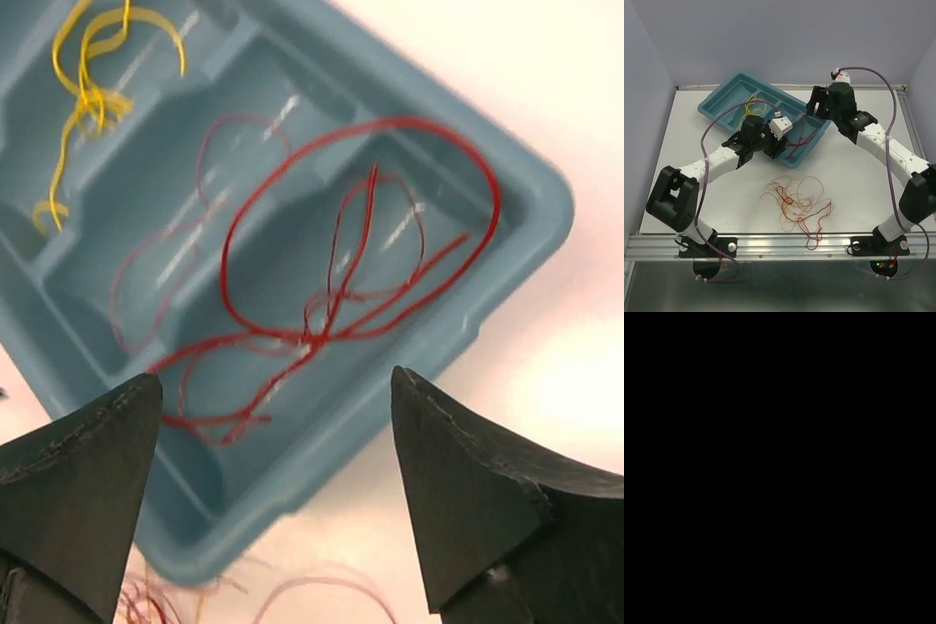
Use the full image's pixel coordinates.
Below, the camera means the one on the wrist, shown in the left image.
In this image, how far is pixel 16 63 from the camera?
1.263ft

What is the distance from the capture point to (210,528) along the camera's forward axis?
281 millimetres

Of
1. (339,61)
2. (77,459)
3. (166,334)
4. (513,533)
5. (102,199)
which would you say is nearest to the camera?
(513,533)

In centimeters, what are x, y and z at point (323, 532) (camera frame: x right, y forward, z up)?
(0.7, 34.5, -14.9)

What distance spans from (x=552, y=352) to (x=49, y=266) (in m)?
0.355

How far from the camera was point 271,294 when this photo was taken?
0.357 m

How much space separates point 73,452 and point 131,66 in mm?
413

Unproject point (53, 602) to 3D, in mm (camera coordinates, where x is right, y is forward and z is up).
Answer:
(-42, 80, -47)

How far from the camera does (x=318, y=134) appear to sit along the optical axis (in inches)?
14.94

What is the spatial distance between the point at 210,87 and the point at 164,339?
7.18 inches

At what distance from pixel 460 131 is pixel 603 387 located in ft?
0.577

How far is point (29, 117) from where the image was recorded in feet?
1.336

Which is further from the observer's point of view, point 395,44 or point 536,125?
point 395,44

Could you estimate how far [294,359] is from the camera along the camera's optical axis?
362 millimetres

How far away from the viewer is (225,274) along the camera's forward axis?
0.312 metres

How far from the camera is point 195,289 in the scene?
315 mm

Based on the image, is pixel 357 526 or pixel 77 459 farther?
pixel 357 526

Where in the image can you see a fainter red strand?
[136, 252]
